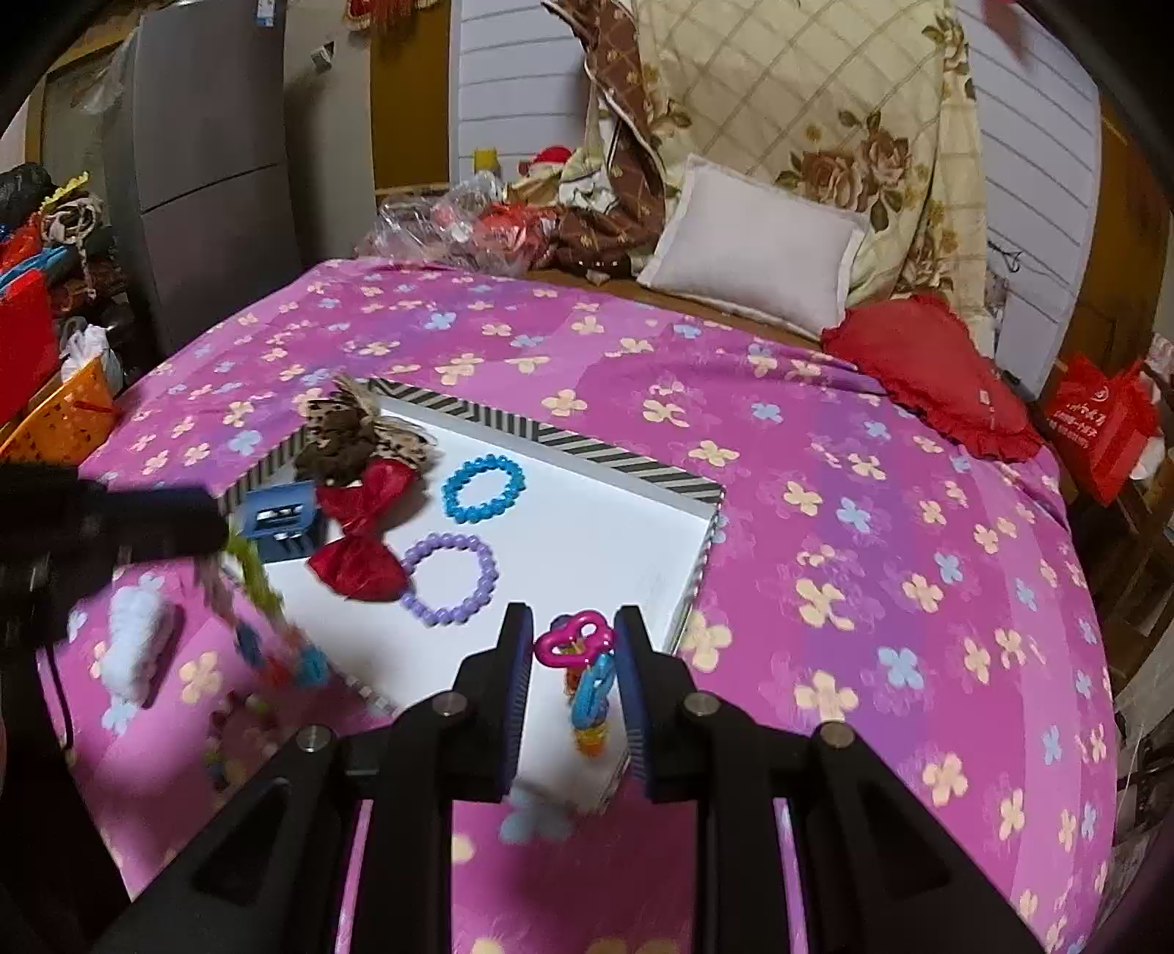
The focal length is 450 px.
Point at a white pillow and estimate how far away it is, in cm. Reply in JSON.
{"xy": [743, 246], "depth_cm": 72.5}
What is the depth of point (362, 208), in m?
1.262
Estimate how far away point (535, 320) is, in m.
0.582
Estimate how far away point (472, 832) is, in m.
0.173
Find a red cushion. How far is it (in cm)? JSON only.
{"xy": [915, 346], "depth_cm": 51.6}
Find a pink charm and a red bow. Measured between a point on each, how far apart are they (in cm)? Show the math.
Pink charm: at (564, 647), depth ~ 12.7 cm
Red bow: at (356, 564), depth ~ 26.5 cm
Gap in the image plane ~ 13.4 cm
Depth gap = 26.5 - 12.7 = 13.8 cm
Total distance = sqrt(gap in the image plane**2 + depth gap**2) = sqrt(13.4**2 + 13.8**2) = 19.2 cm
